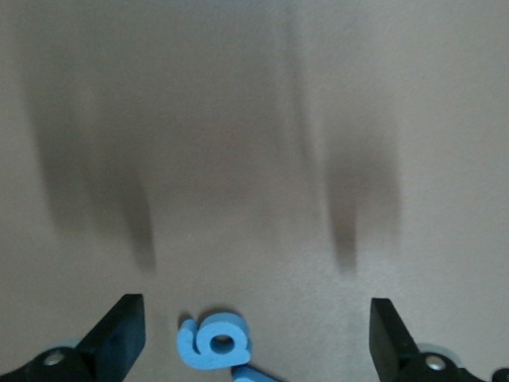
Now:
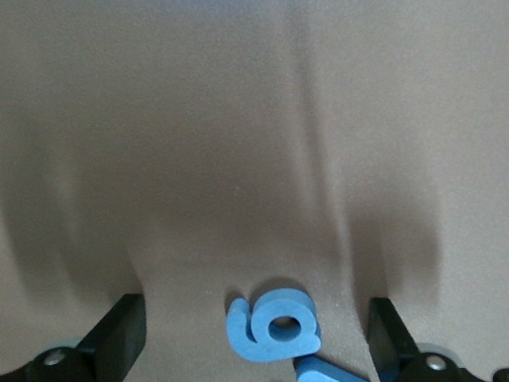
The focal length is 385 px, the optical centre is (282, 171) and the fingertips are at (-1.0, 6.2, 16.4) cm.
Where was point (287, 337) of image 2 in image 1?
[224, 351]
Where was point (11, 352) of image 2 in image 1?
[11, 352]
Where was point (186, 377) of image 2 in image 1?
[146, 379]
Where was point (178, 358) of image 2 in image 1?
[140, 364]
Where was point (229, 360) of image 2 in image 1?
[180, 367]
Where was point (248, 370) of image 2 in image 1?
[194, 376]
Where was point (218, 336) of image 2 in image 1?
[172, 348]
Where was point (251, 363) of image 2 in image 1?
[196, 370]
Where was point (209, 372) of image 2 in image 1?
[164, 376]
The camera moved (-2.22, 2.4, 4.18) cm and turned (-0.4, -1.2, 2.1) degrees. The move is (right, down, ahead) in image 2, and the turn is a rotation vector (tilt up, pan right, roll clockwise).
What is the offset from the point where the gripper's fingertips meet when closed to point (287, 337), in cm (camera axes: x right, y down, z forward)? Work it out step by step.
Match in image 1: (224, 351)
Lens distortion: small
Corrected for the turn = (224, 351) rotated by (0.4, 1.2, -2.1) degrees = (239, 349)
Disparity in x = 239 - 287 = -48 px
Pixels from centre = 239 - 282 = -43 px
Depth = (focal length * move right - pixels from centre * move ahead) / disparity = (385 * (-2.22) - (-43) * 4.18) / (-48) = (-854.7 - (-179.74)) / (-48) = -674.96 / (-48) = 14.1 cm
Right of the camera = (x - centre x) * depth / focal length = (287 - 282) * 14.1 / 385 = 0.2 cm
Down from the camera = (y - centre y) * depth / focal length = (337 - 171) * 14.1 / 385 = 6.1 cm
From the fingertips = (right, down, depth) - fingertips = (0.2, 6.1, 14.1) - (-1.0, 6.2, 16.4) = (1.2, -0.1, -2.3) cm
Would closing now pinch that exact spot? yes
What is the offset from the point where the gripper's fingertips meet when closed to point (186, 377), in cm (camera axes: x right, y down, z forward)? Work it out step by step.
Match in image 1: (146, 379)
Lens distortion: small
Corrected for the turn = (146, 379) rotated by (0.4, 1.2, -2.1) degrees = (163, 379)
Disparity in x = 163 - 186 = -23 px
Pixels from centre = 163 - 282 = -119 px
Depth = (focal length * move right - pixels from centre * move ahead) / disparity = (385 * (-2.22) - (-119) * 4.18) / (-23) = (-854.7 - (-497.42)) / (-23) = -357.28 / (-23) = 15.5 cm
Right of the camera = (x - centre x) * depth / focal length = (186 - 282) * 15.5 / 385 = -3.9 cm
Down from the camera = (y - centre y) * depth / focal length = (377 - 171) * 15.5 / 385 = 8.3 cm
From the fingertips = (right, down, depth) - fingertips = (-3.9, 8.3, 15.5) - (-1.0, 6.2, 16.4) = (-2.9, 2.1, -0.9) cm
Would closing now pinch that exact spot? no
